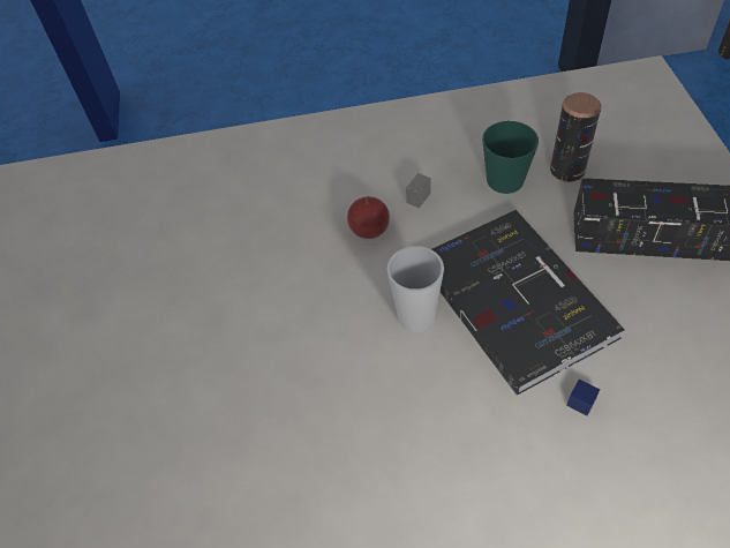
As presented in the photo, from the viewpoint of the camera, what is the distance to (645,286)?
956 mm

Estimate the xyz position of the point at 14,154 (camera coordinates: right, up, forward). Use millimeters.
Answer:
(-1142, 391, 2342)

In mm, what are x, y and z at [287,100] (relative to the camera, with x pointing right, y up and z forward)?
(-261, 585, 2412)

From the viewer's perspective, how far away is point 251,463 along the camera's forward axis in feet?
2.77

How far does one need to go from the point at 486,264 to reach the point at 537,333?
0.13 metres

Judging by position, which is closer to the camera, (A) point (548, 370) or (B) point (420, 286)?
(A) point (548, 370)

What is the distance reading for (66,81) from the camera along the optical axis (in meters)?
2.56

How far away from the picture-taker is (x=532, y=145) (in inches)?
40.95

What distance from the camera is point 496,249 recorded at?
3.229 ft

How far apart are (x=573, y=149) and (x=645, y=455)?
0.44 metres

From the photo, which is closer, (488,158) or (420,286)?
(420,286)

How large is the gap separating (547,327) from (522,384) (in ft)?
0.30

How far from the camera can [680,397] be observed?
33.74 inches

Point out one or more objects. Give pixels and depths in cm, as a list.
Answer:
- block [418, 190]: 104.3 cm
- can [574, 136]: 100.3 cm
- book [522, 301]: 93.0 cm
- cup [415, 276]: 92.3 cm

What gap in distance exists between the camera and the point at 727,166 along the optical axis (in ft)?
3.53

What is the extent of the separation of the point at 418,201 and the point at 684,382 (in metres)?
0.44

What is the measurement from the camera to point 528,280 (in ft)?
3.11

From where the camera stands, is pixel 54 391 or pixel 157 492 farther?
pixel 54 391
